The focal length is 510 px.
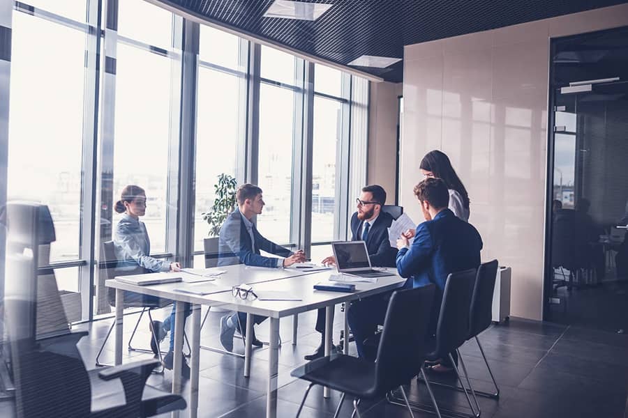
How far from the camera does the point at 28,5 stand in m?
2.23

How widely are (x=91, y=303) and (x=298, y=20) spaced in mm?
4401

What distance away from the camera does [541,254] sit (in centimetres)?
570

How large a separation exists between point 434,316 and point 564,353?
2.04m

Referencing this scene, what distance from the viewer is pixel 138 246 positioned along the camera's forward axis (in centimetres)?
359

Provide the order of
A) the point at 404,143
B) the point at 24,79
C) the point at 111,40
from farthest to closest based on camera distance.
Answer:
the point at 404,143
the point at 111,40
the point at 24,79

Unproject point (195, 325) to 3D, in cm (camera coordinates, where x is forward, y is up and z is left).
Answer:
(285, -66, 67)

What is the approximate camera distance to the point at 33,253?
4.75ft

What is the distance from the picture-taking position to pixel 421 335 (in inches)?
94.7

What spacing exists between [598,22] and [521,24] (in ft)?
2.59

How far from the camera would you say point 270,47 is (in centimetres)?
664

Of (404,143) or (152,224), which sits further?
(404,143)

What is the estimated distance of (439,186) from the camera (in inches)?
129

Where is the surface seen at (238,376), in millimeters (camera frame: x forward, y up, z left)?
(3393, -1124, 502)

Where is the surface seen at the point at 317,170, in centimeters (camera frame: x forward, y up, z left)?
(781, 60, -5)

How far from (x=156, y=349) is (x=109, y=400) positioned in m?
1.00

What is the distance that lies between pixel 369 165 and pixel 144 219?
5.40m

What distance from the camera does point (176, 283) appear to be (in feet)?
9.99

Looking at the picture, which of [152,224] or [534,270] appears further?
[534,270]

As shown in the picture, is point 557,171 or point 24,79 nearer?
point 24,79

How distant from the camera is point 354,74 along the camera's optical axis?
819cm

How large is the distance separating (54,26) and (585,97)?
517cm

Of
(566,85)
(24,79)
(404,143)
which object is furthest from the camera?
(404,143)
